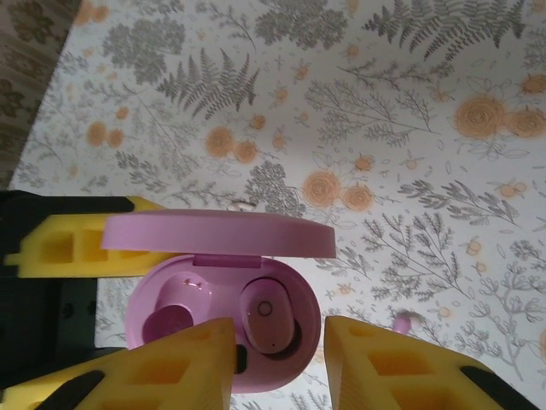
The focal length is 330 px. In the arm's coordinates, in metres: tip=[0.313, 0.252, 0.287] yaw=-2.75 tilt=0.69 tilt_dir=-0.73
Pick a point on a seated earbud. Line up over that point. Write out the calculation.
Seated earbud: pixel (266, 320)
Where the gripper would land: (284, 328)
Gap right in the picture ≈ -0.004 m
Gap up in the picture ≈ 0.003 m
Picture right, in the arm's axes = (cos(yaw), sin(yaw)) = (cos(-2.75), sin(-2.75)) = (-0.924, -0.382)
Picture up, in the arm's axes = (-sin(yaw), cos(yaw)) = (0.382, -0.924)
Move = gap right × picture right + gap up × picture up = -0.004 × (-0.924, -0.382) + 0.003 × (0.382, -0.924) = (0.005, -0.001) m
Target = tip + move = (0.313, 0.252) + (0.005, -0.001) = (0.318, 0.251) m
Length of the move = √(0.005² + (-0.001)²) = 0.005 m
Lined up before the move (within 0.02 m)? 0.005 < 0.02, so yes
